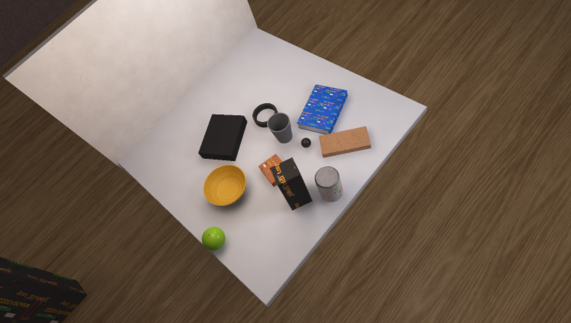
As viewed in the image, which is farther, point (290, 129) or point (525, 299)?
point (525, 299)

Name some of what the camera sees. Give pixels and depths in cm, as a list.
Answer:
- cup [280,124]: 135.3 cm
- can [328,184]: 112.0 cm
- box [223,137]: 138.2 cm

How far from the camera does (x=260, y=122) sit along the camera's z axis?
139.9cm

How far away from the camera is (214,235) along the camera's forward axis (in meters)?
1.18

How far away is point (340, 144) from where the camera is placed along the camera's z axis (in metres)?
1.27

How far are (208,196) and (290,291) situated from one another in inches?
35.75

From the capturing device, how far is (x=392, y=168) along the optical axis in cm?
214.4

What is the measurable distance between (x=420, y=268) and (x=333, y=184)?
1.01 m

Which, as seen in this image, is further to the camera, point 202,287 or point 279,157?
point 202,287

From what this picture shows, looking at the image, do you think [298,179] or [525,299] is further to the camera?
[525,299]

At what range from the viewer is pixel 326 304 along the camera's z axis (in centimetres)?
187.9

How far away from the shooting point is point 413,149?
2169 mm

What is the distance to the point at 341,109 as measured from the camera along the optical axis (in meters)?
1.37

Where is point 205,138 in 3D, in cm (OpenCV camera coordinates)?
(-29.5, -8.6, 140.1)

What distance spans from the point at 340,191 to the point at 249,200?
12.20 inches

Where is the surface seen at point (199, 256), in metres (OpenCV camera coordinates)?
(-0.489, 0.539, 2.159)

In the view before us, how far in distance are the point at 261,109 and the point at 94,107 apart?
0.59m

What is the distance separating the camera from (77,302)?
85.50 inches
